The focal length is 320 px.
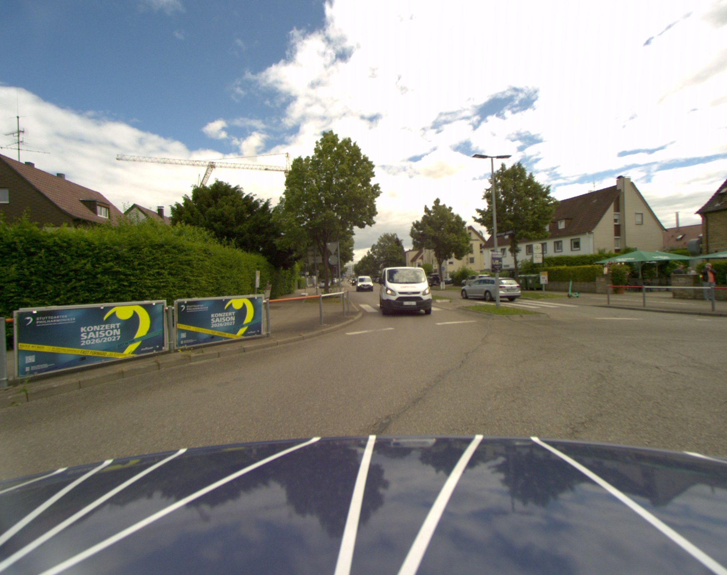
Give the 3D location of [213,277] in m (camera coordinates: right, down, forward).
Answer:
(-5.37, -0.38, 11.50)

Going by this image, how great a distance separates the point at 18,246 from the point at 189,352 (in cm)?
430

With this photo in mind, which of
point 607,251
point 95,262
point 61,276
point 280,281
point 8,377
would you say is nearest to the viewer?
point 8,377

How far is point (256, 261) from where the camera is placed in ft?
54.5

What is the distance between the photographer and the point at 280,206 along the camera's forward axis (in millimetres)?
20375

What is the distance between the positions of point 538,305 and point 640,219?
29891 mm

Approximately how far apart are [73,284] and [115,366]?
3.44m

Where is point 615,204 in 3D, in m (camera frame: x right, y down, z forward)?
(28.60, -9.37, 34.50)

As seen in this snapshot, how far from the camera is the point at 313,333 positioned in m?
8.84

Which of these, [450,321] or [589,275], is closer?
[450,321]

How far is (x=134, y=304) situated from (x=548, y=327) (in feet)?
38.1

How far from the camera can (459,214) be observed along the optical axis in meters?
37.8

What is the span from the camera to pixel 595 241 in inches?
1339

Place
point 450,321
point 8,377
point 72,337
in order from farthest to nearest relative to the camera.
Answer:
point 450,321
point 8,377
point 72,337

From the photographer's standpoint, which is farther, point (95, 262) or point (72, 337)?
point (95, 262)

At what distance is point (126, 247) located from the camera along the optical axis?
8.33 m

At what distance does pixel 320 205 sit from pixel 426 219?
2277cm

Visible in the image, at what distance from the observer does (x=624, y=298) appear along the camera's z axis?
18482mm

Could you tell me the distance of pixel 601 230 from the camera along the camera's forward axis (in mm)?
34090

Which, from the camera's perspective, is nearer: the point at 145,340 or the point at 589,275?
the point at 145,340

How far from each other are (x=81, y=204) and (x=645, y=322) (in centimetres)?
3605

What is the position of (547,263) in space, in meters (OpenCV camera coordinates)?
(17.87, -2.35, 29.81)

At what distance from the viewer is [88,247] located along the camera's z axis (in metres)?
7.65
